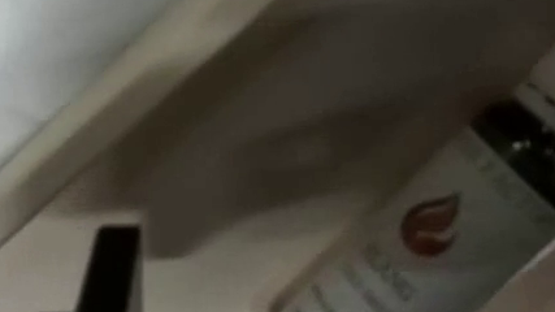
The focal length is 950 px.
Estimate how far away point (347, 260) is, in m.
0.169
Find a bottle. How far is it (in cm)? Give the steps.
Position in the image: (497, 194)
Opposite edges: (406, 184), (504, 285)
Size in the image = √((504 − 406)² + (285 − 184)²) = 141 px
True size ≈ 2.3 cm
Distance from the camera = focal length × true size / size in the image = 950 × 2.3 / 141 = 15.5 cm
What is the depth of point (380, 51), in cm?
16.7
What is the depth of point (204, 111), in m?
0.169
